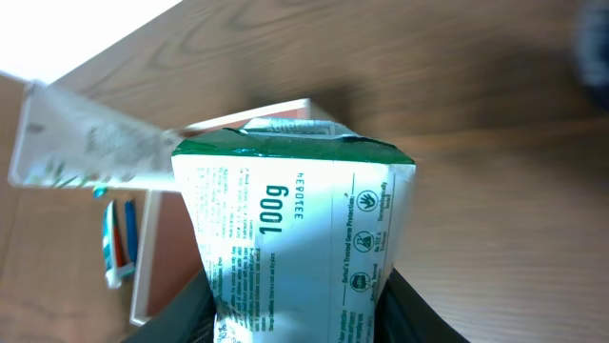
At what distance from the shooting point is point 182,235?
346 millimetres

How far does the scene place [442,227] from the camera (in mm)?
250

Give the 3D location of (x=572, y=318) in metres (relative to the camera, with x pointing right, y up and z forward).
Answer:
(0.176, -0.097, 0.199)

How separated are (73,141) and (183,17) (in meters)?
0.379

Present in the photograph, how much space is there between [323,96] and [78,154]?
230 mm

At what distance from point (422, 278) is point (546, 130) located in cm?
14.6

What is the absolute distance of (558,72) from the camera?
0.228m

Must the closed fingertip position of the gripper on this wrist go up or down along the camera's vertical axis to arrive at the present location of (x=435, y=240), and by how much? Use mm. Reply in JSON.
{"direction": "down", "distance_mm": 23}

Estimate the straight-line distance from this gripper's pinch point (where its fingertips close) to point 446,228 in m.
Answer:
0.194

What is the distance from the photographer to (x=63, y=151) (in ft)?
0.743

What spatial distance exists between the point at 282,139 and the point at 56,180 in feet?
0.746

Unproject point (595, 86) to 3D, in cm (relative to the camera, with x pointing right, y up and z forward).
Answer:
(19.8, 5.7, 20.7)

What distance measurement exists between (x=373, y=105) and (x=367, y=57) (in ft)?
0.178

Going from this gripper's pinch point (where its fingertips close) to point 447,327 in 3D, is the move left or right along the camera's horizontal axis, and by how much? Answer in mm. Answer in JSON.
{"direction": "right", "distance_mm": 28}

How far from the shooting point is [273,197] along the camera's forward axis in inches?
2.65

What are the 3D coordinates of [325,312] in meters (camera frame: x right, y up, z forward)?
(0.006, -0.034, 0.073)

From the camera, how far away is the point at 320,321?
74mm

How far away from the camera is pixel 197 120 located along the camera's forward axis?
44.8 cm

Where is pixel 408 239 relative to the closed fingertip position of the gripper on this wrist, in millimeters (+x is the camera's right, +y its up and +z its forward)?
(91, -24, 167)

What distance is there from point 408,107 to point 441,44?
6.3 cm

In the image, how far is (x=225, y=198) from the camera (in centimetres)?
6.9

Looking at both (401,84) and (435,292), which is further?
(401,84)

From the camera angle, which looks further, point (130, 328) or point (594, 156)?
point (130, 328)

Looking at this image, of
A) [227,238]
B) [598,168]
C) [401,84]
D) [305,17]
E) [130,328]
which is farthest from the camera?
[130,328]

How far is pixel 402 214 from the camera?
67 millimetres

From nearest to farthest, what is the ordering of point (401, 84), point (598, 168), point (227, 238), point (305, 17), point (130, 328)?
point (227, 238), point (598, 168), point (401, 84), point (305, 17), point (130, 328)

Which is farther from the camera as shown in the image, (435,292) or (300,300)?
(435,292)
